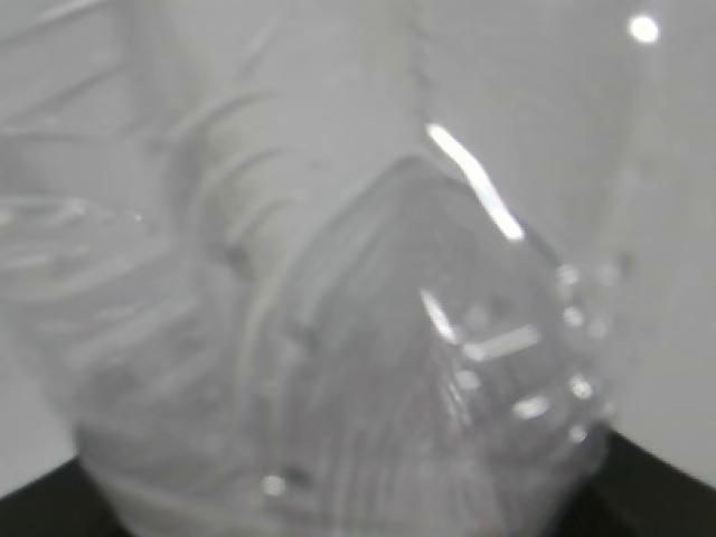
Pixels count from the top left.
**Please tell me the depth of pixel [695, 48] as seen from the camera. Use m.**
0.353

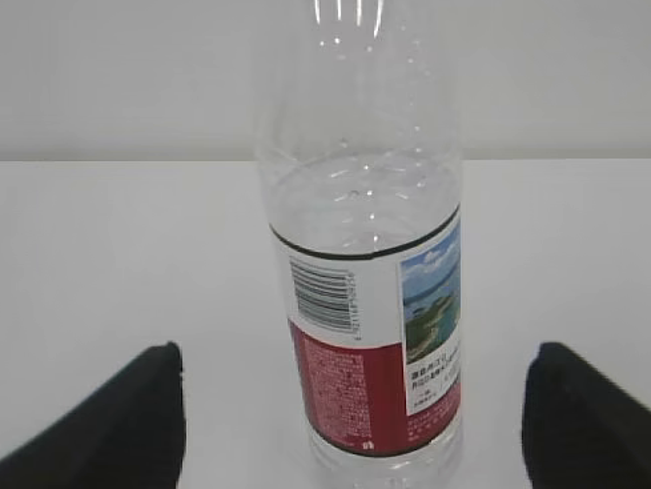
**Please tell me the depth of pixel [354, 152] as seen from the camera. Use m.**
0.181

